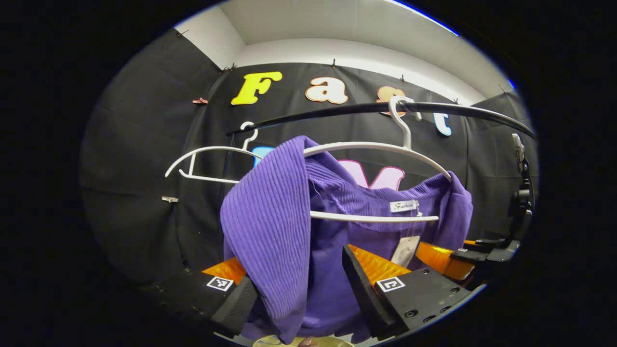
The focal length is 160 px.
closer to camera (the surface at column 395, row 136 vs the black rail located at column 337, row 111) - the black rail located at column 337, row 111
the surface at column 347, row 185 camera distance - 17.4 cm
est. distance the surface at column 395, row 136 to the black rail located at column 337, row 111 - 62.5 cm
